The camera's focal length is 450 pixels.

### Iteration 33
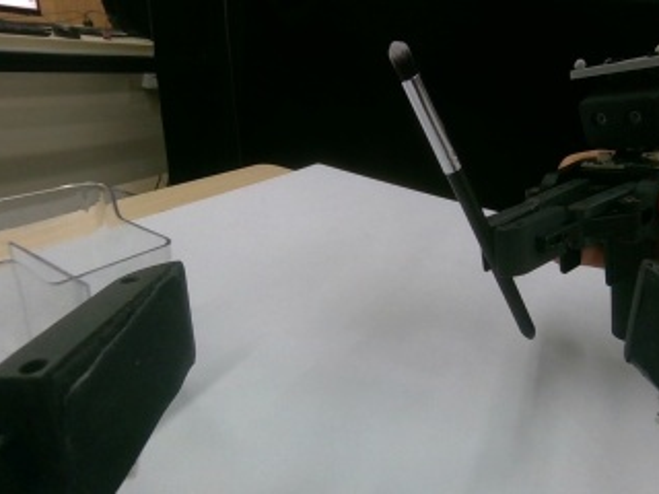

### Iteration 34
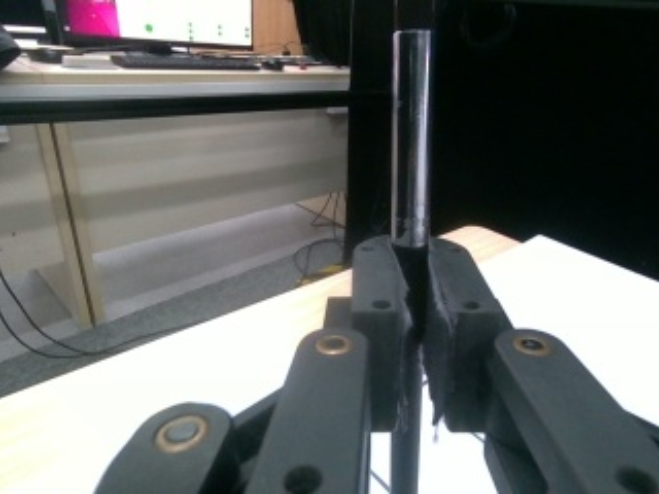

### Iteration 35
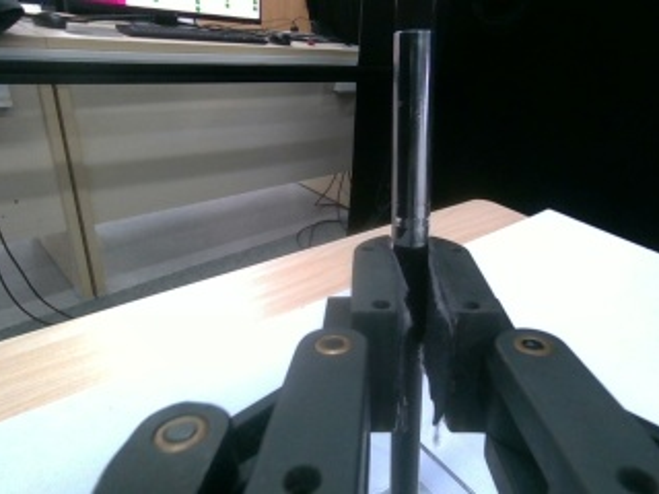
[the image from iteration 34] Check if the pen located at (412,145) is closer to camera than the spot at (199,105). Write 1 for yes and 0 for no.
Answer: 1
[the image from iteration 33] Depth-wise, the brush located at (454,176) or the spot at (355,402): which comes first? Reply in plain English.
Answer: Closer: the brush located at (454,176)
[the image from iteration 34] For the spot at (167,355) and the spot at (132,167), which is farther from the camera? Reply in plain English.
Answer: The spot at (132,167) is further away.
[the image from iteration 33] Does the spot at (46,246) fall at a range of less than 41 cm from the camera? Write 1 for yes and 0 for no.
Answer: 1
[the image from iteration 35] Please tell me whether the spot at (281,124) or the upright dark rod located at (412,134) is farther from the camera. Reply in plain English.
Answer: It's the spot at (281,124).
